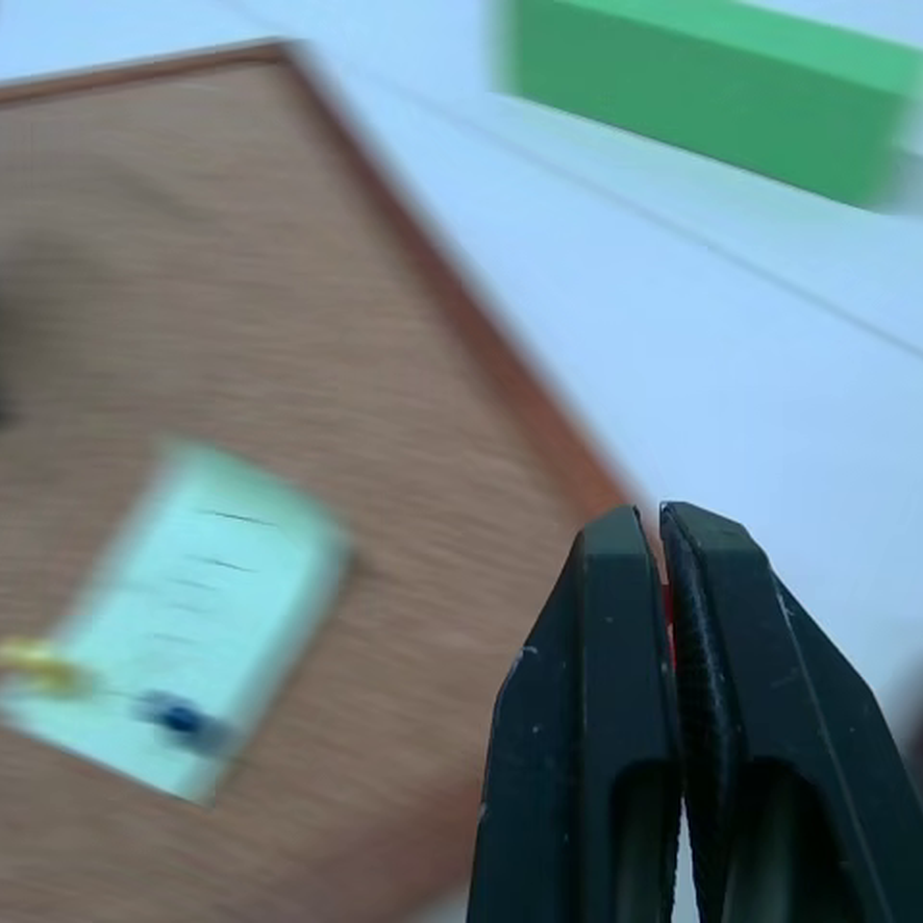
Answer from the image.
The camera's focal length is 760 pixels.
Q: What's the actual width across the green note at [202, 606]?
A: Around 8 centimeters, I'd say.
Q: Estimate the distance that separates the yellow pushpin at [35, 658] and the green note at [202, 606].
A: Around 4 centimeters, point to point.
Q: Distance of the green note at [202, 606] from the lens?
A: Approximately 18 centimeters.
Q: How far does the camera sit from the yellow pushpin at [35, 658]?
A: 17 centimeters from the camera.
